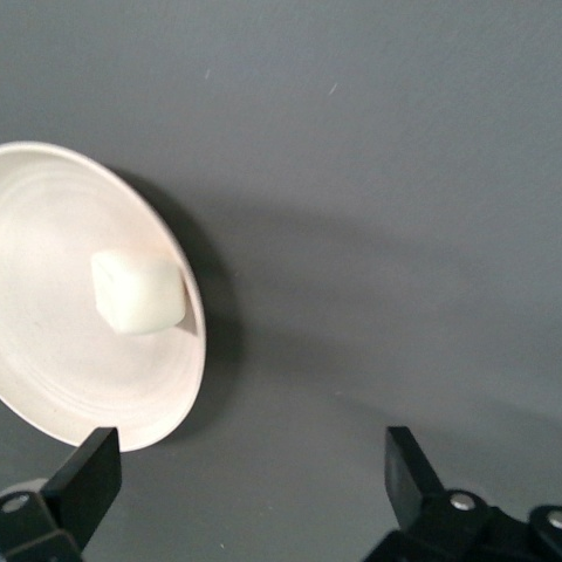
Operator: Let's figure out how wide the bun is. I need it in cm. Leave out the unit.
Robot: 5.1
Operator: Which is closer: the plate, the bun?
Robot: bun
